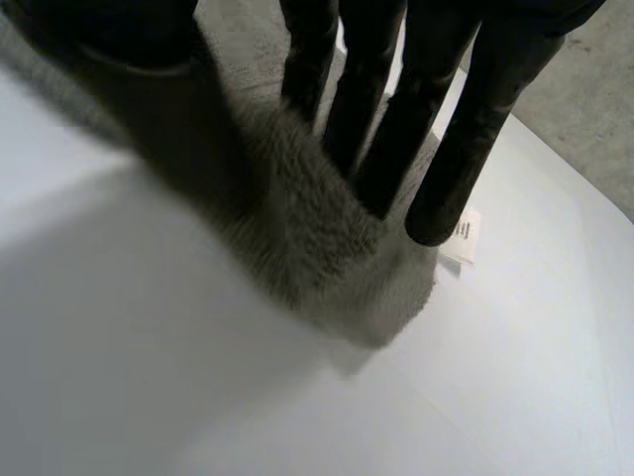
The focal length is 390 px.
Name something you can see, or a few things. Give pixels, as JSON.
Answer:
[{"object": "small white label", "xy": [461, 233]}]

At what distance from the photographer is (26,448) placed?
0.08 metres

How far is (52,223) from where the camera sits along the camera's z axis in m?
0.10

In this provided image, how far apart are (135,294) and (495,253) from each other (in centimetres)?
19.3

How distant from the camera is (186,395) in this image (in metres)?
0.10

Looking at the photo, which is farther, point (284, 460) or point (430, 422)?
point (430, 422)

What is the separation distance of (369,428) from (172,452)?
0.06m

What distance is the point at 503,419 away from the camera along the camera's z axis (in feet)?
0.48

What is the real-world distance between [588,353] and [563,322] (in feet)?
0.07

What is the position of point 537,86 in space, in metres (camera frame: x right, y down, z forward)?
(0.308, -0.204, 0.533)

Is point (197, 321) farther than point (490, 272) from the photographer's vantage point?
No

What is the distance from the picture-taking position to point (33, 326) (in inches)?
3.42

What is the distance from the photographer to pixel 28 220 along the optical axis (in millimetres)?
97

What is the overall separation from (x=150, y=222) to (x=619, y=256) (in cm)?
44.2

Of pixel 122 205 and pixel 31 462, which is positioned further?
pixel 122 205

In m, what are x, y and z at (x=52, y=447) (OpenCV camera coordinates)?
(-0.053, 0.043, 0.079)

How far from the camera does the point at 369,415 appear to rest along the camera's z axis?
0.12m

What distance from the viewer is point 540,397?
6.54 inches
